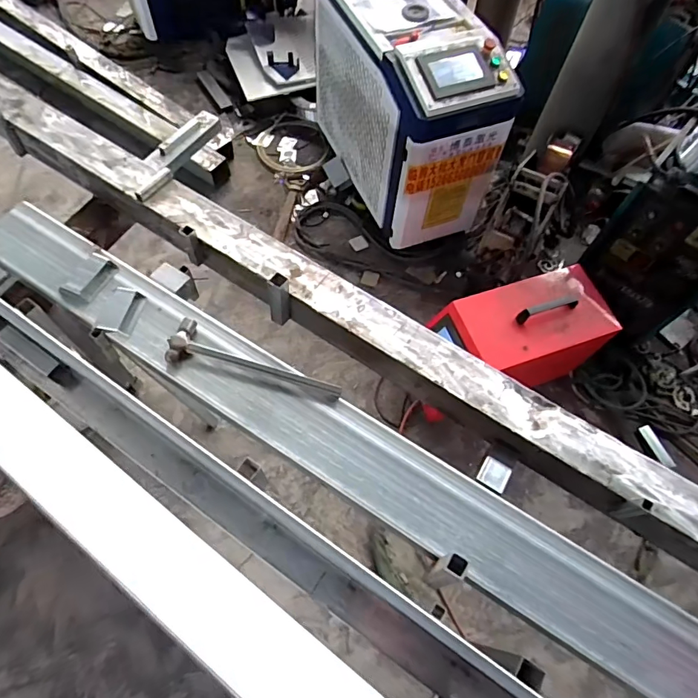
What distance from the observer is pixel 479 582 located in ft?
2.482

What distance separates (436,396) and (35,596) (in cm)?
127.9

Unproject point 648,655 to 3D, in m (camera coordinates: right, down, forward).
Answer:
(0.457, 0.469, 0.724)

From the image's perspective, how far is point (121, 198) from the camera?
1.095 m

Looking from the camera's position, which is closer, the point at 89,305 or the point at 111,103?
the point at 89,305

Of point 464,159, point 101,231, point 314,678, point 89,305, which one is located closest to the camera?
point 314,678

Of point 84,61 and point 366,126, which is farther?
point 84,61

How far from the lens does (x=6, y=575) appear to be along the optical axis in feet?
4.411

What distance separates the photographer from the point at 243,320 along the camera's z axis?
5.773 feet

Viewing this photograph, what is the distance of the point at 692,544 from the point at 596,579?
0.563 ft

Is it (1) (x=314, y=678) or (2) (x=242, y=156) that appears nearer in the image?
(1) (x=314, y=678)

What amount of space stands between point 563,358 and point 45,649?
1750 millimetres

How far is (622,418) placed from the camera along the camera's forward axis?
166.1 cm

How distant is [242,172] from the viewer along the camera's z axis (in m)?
2.108

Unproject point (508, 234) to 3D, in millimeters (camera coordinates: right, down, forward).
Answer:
(557, -399, 1648)

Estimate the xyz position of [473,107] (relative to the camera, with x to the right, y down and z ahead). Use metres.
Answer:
(0.376, -0.727, 1.424)

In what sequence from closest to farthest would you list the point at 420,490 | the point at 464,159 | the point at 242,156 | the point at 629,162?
1. the point at 420,490
2. the point at 464,159
3. the point at 629,162
4. the point at 242,156

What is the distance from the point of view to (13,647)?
1.288 metres

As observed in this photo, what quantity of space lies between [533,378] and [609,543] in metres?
0.545

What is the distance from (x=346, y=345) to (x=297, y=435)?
23.2 cm

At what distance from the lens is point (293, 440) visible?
0.854 m

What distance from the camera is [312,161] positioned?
2.162 metres

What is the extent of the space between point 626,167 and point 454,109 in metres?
1.003
